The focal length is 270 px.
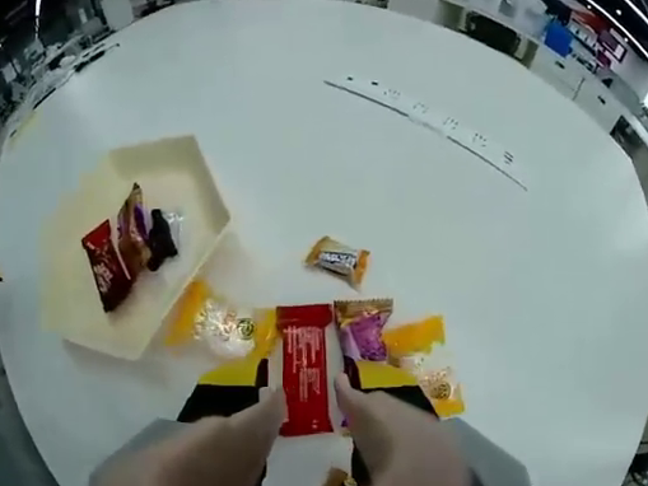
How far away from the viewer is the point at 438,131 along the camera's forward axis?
0.28m

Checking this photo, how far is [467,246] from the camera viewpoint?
209 millimetres

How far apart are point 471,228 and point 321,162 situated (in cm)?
14.8

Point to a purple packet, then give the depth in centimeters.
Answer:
(363, 330), 15.9 centimeters

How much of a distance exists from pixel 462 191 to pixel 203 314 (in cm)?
24.4

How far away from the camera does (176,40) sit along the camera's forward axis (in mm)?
491

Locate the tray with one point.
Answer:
(74, 281)

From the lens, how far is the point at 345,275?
189 millimetres

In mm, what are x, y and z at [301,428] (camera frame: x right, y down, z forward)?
(-12, 108, 134)

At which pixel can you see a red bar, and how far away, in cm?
(306, 383), 14.6 cm

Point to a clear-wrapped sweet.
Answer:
(224, 323)

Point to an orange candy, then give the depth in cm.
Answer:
(338, 257), 18.9 cm

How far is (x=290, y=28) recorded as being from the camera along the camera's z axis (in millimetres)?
464

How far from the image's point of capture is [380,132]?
27.2 cm

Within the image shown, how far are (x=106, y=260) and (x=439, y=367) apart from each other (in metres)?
0.26

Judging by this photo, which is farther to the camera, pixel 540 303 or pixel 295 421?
pixel 540 303

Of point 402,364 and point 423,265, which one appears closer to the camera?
point 402,364

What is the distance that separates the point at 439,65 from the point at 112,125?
1.823 ft

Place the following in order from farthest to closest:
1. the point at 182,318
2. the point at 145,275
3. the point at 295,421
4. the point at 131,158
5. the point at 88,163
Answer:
the point at 88,163, the point at 131,158, the point at 145,275, the point at 182,318, the point at 295,421

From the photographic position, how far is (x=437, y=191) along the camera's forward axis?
23.5 centimetres

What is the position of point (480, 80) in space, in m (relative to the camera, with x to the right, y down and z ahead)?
(0.293, -0.300, 0.381)

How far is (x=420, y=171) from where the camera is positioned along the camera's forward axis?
9.72 inches
